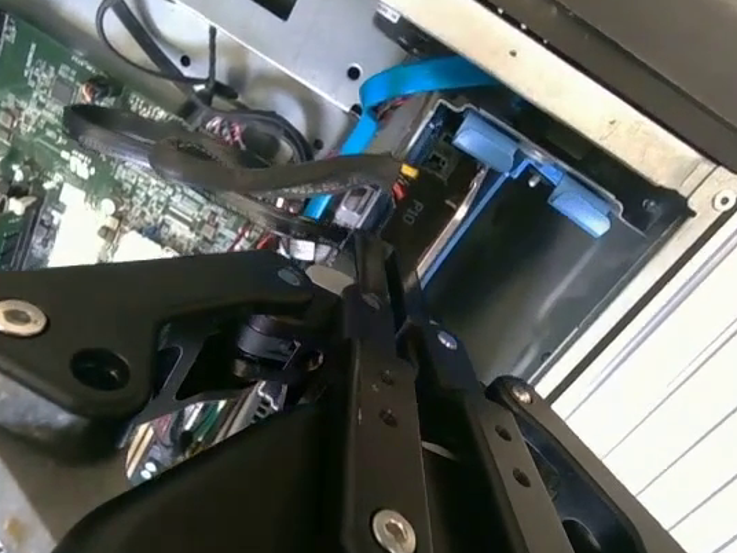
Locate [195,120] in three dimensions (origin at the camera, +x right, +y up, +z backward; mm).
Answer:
(-90, 82, -284)

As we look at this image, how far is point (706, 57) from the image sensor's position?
0.389 ft

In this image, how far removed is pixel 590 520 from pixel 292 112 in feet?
0.81

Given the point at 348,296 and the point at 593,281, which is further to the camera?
the point at 593,281

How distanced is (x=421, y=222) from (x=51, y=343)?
11.0 cm

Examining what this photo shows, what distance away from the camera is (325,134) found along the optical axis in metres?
0.29

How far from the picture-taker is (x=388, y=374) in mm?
98

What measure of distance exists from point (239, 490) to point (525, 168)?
0.14 m

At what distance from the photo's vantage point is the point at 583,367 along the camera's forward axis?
154mm

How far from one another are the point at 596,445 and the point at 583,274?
225 millimetres

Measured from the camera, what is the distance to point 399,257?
0.528 feet

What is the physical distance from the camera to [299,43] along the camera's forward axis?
19.4cm

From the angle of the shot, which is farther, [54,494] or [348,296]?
[348,296]

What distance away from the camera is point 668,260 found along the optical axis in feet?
0.46

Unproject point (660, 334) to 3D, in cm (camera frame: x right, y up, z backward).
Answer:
(17.1, -3.4, -32.0)

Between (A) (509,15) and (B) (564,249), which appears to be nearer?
(A) (509,15)

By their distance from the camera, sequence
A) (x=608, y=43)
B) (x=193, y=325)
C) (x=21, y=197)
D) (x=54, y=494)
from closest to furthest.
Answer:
(x=54, y=494) < (x=193, y=325) < (x=608, y=43) < (x=21, y=197)

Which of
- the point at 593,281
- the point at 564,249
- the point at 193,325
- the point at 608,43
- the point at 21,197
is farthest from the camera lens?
the point at 21,197

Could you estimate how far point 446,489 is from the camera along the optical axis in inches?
3.45

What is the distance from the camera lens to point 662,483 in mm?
358

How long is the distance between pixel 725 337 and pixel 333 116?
25.5 cm

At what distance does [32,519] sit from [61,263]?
30.7 cm

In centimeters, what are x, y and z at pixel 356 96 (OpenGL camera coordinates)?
(-0.4, 6.5, -19.8)
